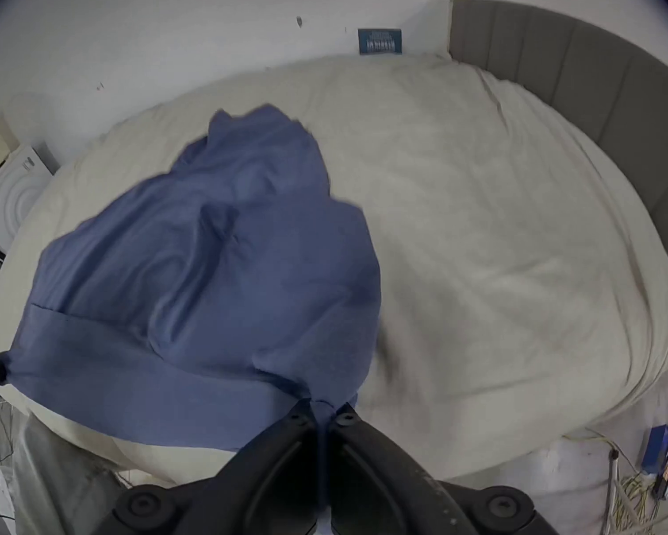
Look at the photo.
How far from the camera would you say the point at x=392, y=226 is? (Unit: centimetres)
23.5 centimetres, roughly.
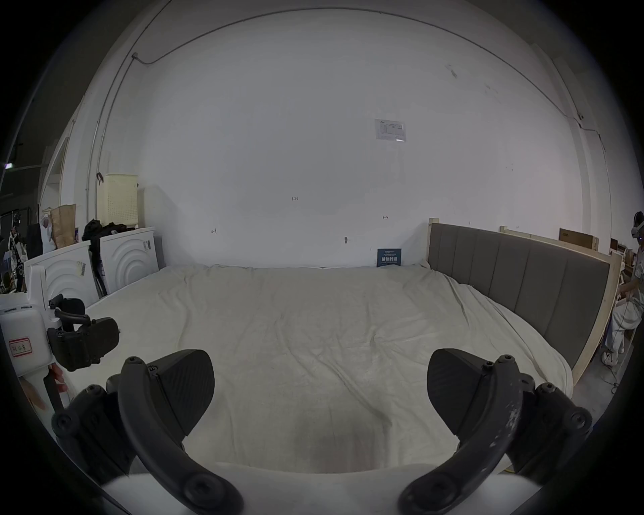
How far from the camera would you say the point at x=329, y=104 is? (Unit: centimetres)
104.8 centimetres, roughly.
